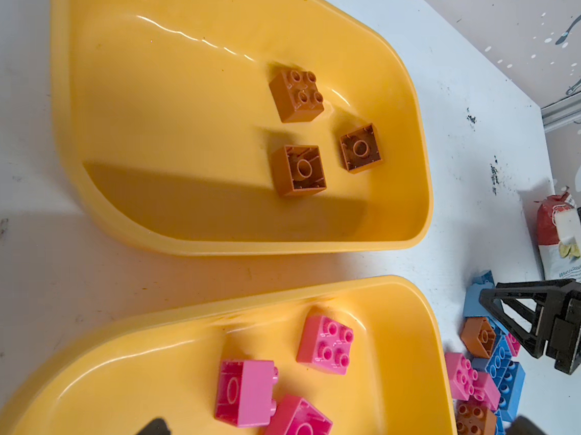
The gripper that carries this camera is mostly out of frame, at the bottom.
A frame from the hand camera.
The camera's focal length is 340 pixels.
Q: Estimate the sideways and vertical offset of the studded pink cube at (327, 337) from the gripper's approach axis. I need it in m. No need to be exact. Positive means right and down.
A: [-0.01, 0.08]
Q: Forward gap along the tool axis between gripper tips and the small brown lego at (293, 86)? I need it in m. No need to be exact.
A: 0.22
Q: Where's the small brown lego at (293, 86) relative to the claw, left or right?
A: left
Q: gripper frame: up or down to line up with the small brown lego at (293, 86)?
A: up
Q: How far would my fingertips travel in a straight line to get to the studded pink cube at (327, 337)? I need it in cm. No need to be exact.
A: 15
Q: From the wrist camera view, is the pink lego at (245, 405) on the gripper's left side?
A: yes
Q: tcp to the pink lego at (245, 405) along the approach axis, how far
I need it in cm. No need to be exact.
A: 6
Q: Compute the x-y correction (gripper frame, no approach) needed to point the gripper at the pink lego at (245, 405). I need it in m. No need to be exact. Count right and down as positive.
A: [-0.05, 0.07]
